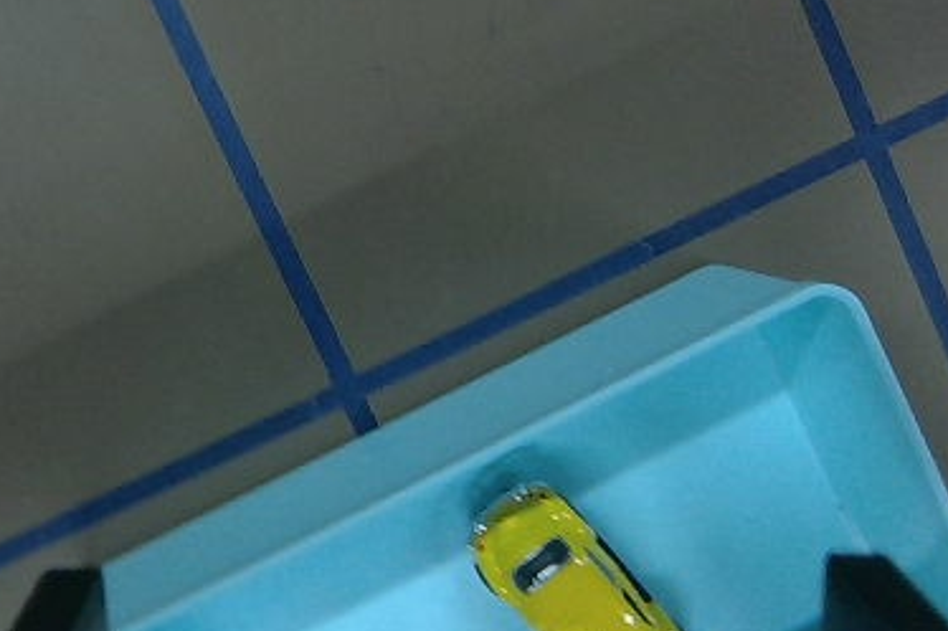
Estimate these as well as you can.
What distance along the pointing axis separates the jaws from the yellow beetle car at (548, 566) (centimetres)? around 28.4 centimetres
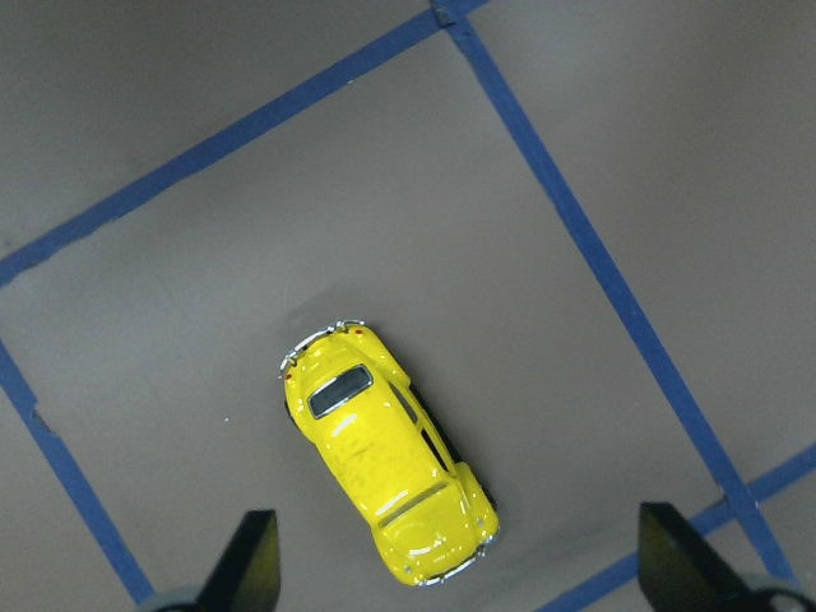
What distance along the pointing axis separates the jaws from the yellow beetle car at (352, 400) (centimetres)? around 6.5 centimetres
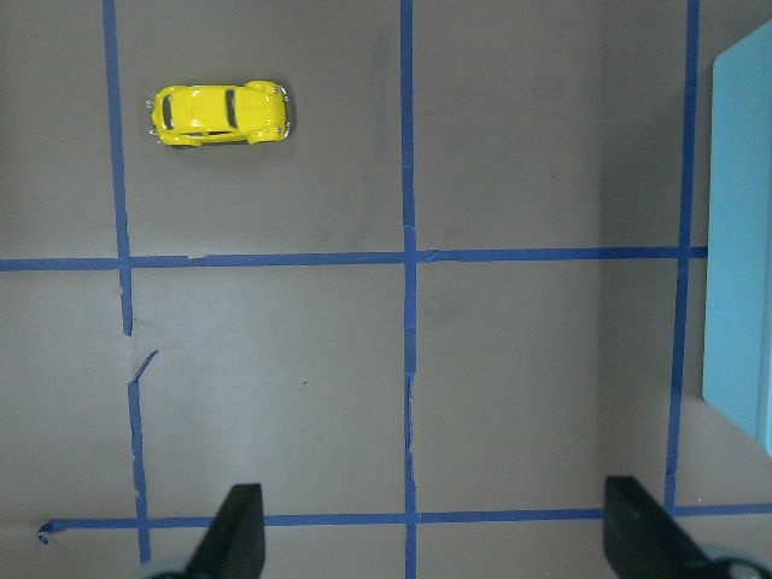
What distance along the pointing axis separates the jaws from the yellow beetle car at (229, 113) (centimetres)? around 29.2 centimetres
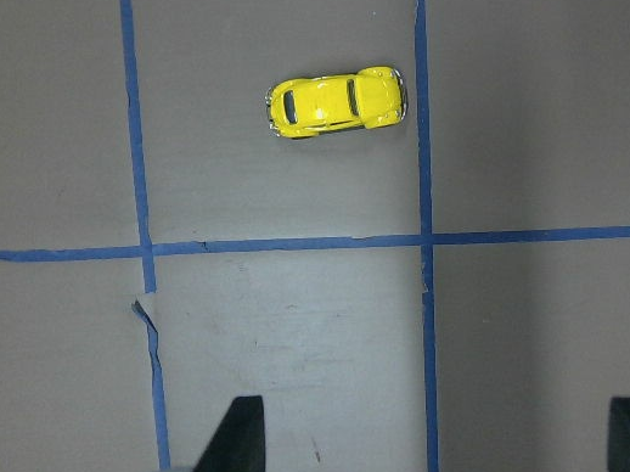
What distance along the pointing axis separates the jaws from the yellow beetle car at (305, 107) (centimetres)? around 29.5 centimetres
